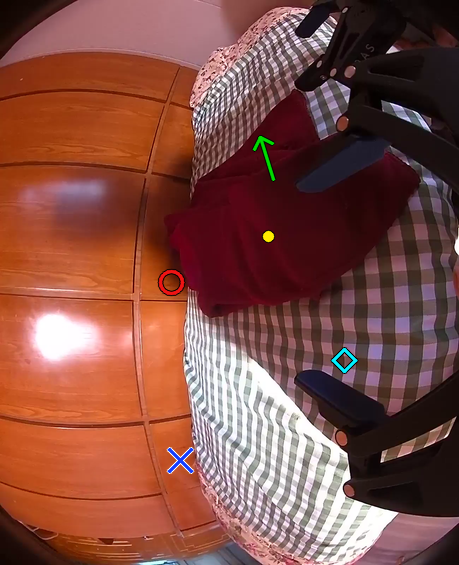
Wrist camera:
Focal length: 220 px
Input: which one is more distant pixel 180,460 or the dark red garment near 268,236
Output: pixel 180,460
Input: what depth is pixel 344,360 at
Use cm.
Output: 20.0
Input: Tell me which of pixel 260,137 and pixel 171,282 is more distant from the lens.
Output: pixel 171,282
